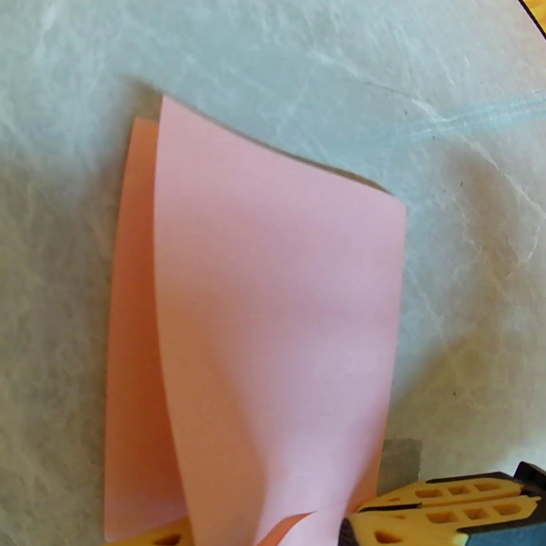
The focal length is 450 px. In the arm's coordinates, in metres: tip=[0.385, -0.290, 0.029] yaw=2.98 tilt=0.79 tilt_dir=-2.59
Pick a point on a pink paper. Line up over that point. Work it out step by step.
Pink paper: at (280, 257)
Where the gripper would land: (203, 490)
Gap right in the picture: about 0.024 m
Gap up in the picture: about 0.059 m
Picture right, in the arm's axes = (cos(yaw), sin(yaw)) = (cos(2.98), sin(2.98)) = (-0.987, 0.161)
Picture up, in the arm's axes = (-sin(yaw), cos(yaw)) = (-0.161, -0.987)
Move = gap right * picture right + gap up * picture up = 0.024 * (-0.987, 0.161) + 0.059 * (-0.161, -0.987) = (-0.033, -0.054) m
New position = tip + move = (0.385, -0.290) + (-0.033, -0.054) = (0.352, -0.344) m
Length of the move = sqrt((-0.033)^2 + (-0.054)^2) = 0.063 m
Lined up before the move (within 0.02 m)? 0.063 >= 0.02, so no
